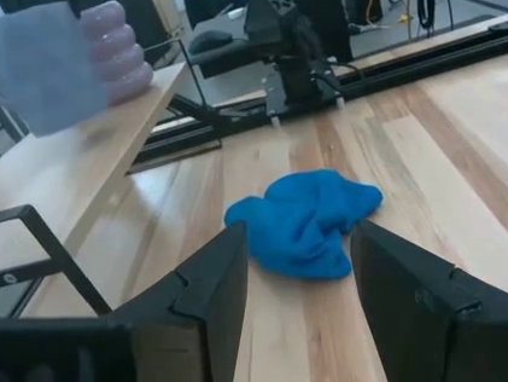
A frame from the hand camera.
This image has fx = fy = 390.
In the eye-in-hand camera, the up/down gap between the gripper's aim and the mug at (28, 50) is 0.032 m up.
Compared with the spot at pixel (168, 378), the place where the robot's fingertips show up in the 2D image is higher.
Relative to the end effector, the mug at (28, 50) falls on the left.
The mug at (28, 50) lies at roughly 0.330 m from the camera.
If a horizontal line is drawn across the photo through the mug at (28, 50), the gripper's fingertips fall below it.
